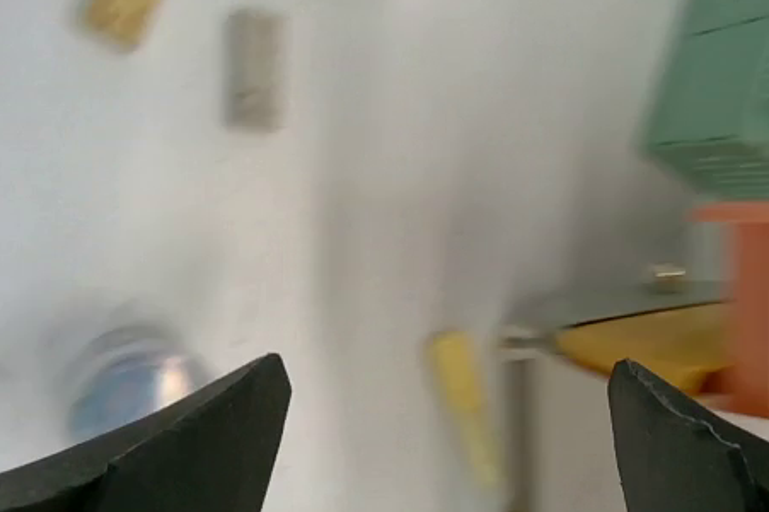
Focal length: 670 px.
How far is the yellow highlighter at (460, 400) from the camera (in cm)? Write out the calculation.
True size: about 9.3 cm
Opposite edges: (446, 332), (477, 477)
Size in pixels = sqrt((477 - 446)^2 + (477 - 332)^2) = 148 px
Depth = focal length * true size / size in pixels = 670 * 9.3 / 148 = 42.1 cm
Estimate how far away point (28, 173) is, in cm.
28.2
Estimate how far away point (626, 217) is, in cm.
45.8
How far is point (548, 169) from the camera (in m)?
0.420
